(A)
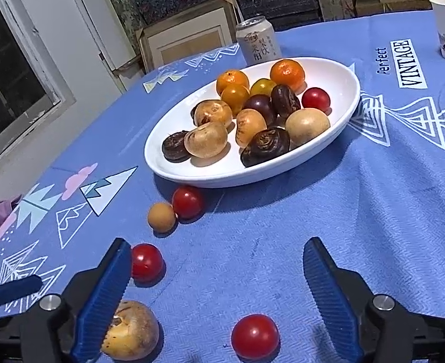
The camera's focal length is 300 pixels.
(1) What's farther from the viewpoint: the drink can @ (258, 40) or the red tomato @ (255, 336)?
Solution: The drink can
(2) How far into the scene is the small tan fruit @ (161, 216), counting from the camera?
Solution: 0.272 m
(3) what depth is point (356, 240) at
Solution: 0.194 m
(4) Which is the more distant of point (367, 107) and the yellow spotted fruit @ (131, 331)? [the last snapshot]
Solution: Point (367, 107)
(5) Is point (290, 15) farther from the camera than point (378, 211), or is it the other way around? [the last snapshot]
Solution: Point (290, 15)
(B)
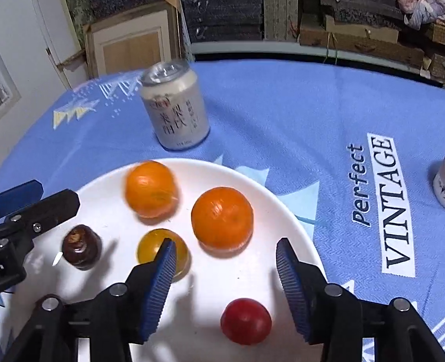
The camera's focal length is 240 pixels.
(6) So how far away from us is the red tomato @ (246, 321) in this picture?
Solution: 0.125 m
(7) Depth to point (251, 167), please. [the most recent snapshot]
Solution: 0.245 m
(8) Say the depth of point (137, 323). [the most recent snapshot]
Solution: 0.064 m
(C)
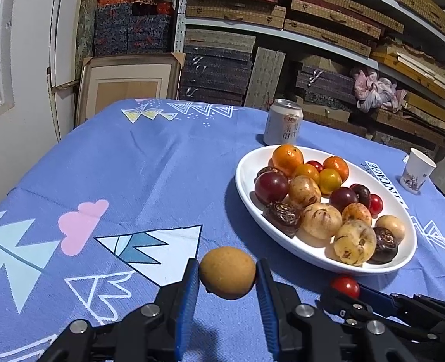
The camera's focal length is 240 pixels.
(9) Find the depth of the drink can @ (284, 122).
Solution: 0.418 m
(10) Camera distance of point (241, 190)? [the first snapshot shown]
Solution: 0.283 m
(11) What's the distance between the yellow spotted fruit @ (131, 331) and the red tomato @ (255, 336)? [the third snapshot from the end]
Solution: 0.080 m
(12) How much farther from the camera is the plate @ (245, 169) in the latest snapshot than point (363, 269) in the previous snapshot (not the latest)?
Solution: 0.151 m
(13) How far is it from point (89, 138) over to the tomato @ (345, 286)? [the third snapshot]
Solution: 0.444 m
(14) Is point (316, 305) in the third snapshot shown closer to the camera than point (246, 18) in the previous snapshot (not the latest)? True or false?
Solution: True
